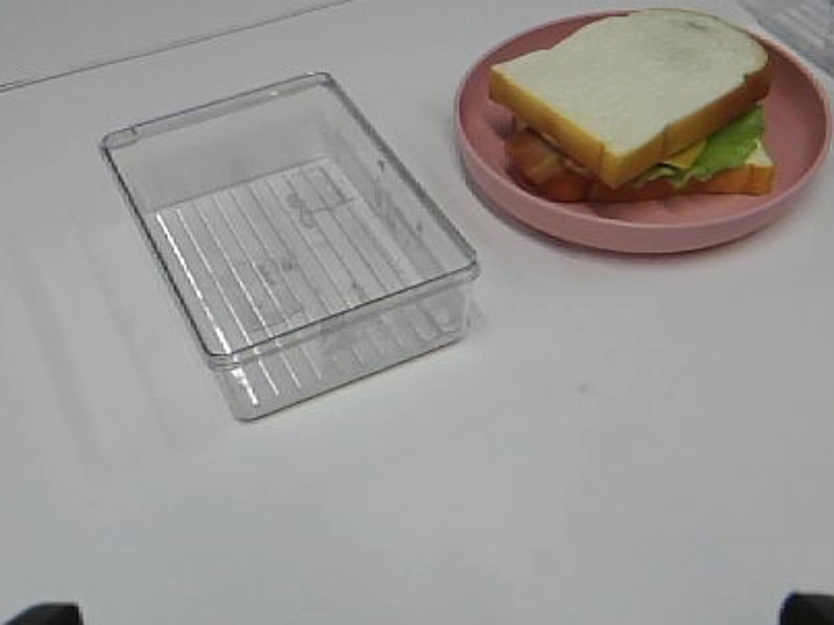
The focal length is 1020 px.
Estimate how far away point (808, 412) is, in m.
0.46
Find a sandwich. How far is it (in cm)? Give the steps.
Pixel: (642, 106)
Edges: (513, 111), (763, 98)
Apparent span = sqrt((763 - 513)^2 + (111 - 98)^2) = 250 px
Actual span: about 13.4 cm
Distance = focal length * actual span / apparent span = 1020 * 13.4 / 250 = 54.7 cm
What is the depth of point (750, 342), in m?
0.49
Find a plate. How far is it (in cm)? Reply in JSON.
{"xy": [688, 220], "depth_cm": 54.4}
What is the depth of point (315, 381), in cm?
47.4
